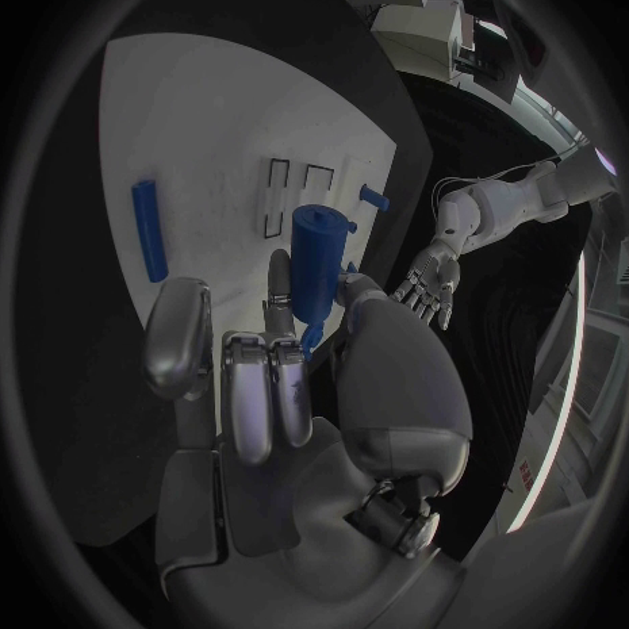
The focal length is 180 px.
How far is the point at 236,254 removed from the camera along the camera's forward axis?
15.0 centimetres

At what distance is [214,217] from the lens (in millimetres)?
117

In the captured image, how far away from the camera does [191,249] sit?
0.374ft

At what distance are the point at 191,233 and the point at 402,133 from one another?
0.386 m

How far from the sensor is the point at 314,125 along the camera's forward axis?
0.455ft

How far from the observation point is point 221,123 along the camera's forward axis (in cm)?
8.6

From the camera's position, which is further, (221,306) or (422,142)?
(422,142)

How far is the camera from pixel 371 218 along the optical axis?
31.8 cm

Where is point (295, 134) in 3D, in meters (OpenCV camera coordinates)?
(-0.016, -0.128, 0.131)

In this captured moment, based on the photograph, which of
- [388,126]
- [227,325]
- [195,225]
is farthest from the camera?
[388,126]

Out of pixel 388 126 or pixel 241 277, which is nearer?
pixel 241 277

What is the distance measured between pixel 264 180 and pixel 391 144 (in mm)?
265

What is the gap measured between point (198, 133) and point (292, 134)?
0.270ft

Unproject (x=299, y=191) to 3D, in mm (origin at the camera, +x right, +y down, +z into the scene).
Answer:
(-13, -90, 152)

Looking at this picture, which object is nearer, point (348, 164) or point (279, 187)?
point (279, 187)

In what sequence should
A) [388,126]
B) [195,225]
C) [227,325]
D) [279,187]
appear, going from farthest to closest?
1. [388,126]
2. [227,325]
3. [279,187]
4. [195,225]

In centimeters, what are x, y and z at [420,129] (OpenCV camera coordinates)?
(25.8, -36.2, 31.2)

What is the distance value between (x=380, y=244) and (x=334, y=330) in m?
0.216

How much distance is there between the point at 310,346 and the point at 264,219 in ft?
0.770

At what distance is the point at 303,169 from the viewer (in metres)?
0.142

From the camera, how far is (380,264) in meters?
0.521

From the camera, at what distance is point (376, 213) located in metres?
0.329

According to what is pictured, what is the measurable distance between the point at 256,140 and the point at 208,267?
0.090 meters
